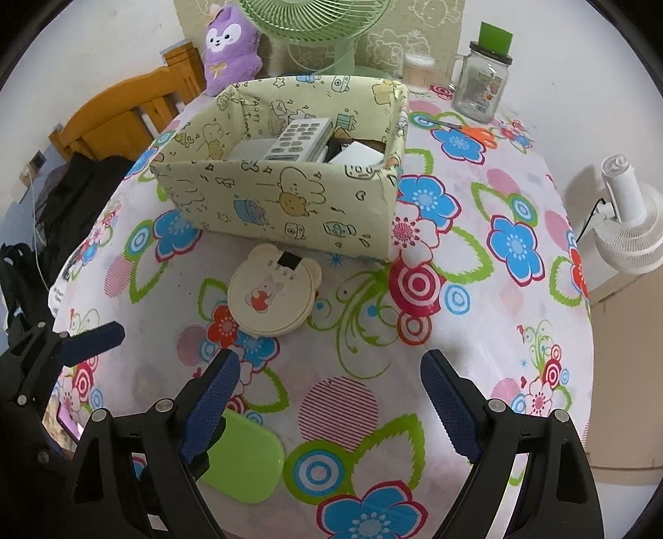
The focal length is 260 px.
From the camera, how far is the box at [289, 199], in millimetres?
~157 mm
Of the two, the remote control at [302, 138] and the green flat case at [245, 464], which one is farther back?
the remote control
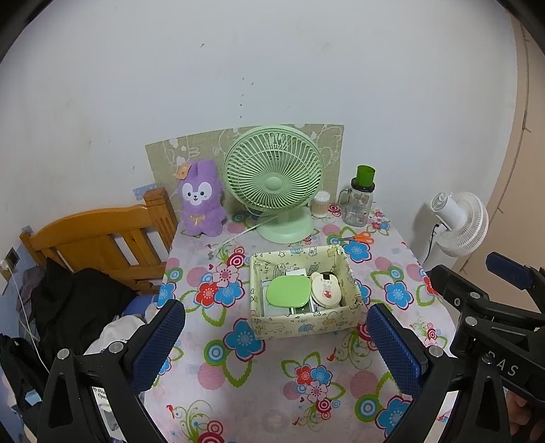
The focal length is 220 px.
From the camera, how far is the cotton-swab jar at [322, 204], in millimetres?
~661 mm
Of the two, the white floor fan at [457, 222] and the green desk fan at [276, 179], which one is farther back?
the white floor fan
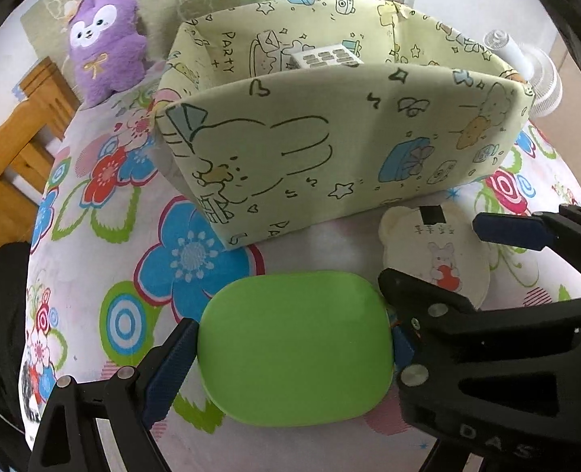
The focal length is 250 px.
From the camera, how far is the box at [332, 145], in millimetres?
~85 mm
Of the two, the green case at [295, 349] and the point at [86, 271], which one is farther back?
the point at [86, 271]
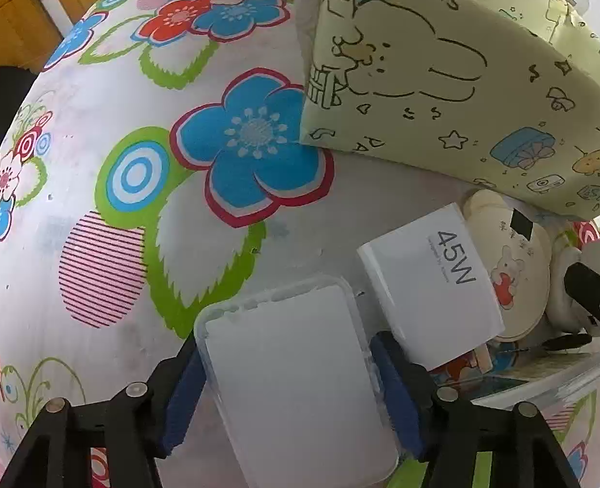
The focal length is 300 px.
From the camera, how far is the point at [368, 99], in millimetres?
~99 mm
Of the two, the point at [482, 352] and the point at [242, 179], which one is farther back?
the point at [242, 179]
